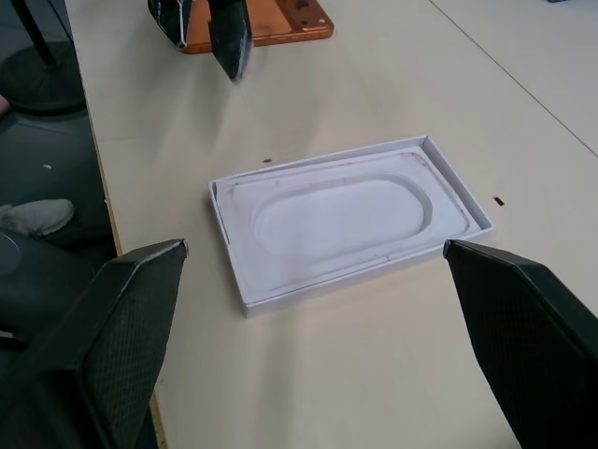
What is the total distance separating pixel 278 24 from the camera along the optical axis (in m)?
0.382

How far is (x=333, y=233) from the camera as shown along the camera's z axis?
0.257 metres

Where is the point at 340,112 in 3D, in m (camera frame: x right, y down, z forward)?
(0.041, -0.100, 0.334)

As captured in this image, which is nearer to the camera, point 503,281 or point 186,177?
point 503,281

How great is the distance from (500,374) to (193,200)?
230 millimetres

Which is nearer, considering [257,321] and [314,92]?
[257,321]

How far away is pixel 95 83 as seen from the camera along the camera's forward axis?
0.332 metres

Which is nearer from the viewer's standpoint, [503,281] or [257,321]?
[503,281]

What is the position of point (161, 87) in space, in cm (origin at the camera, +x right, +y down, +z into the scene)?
(-12.3, -12.5, 33.5)

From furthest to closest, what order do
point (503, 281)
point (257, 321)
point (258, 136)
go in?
1. point (258, 136)
2. point (257, 321)
3. point (503, 281)

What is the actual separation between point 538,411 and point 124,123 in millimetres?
328

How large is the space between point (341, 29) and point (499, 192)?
257 millimetres

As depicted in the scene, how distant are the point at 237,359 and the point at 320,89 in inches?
10.02

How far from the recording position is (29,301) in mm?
362

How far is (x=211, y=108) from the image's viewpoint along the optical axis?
0.323m

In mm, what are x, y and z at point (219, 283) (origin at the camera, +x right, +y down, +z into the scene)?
(-49, 38, 235)

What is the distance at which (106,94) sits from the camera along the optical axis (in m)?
0.325

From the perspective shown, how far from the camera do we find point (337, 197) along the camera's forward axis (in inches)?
10.84

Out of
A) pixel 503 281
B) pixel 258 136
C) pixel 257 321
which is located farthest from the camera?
pixel 258 136

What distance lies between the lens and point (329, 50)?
0.391 meters

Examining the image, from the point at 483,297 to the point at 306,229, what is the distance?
178 millimetres

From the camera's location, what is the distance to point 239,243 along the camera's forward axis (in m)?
0.248

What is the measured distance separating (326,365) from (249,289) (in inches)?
2.54
